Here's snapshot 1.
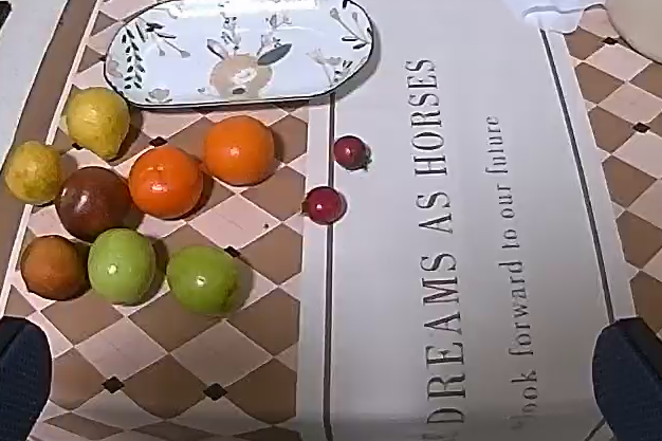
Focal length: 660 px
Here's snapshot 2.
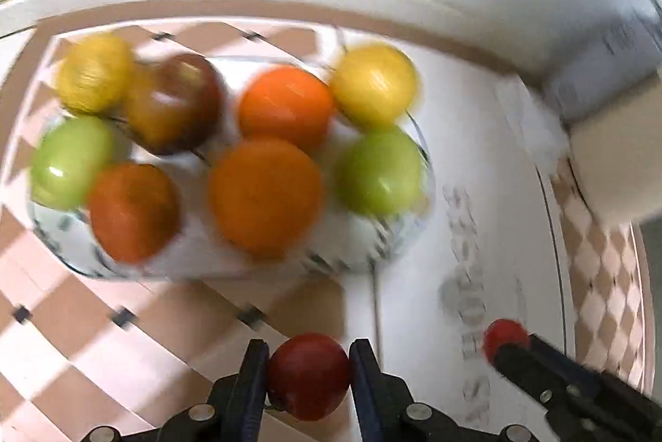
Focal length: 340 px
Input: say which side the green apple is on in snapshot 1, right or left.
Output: Left
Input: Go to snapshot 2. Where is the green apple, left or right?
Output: Left
